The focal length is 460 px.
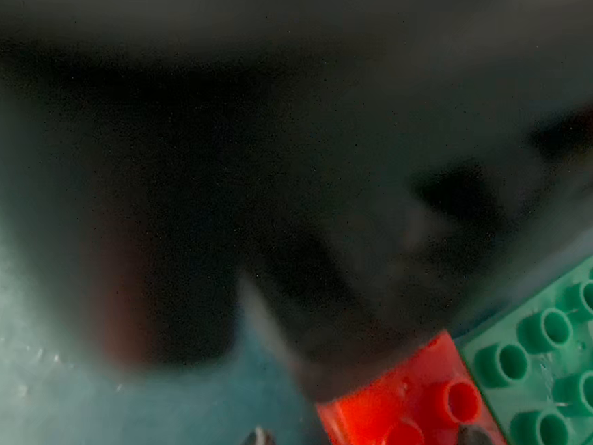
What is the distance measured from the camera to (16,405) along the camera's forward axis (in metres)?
0.121

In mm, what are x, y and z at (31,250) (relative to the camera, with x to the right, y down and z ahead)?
(-71, 7, 134)

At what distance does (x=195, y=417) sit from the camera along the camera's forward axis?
0.128 metres

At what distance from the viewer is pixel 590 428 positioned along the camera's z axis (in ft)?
0.361

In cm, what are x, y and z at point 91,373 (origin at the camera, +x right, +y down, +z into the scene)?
(-5.2, 3.6, 12.7)

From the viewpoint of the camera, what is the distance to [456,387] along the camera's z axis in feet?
0.334

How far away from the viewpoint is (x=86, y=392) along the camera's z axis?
12.5 centimetres

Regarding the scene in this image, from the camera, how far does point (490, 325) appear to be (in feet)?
0.380

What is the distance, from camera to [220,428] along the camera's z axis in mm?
128

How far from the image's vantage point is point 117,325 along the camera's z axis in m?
0.132

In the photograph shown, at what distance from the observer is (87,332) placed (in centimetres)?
13.0
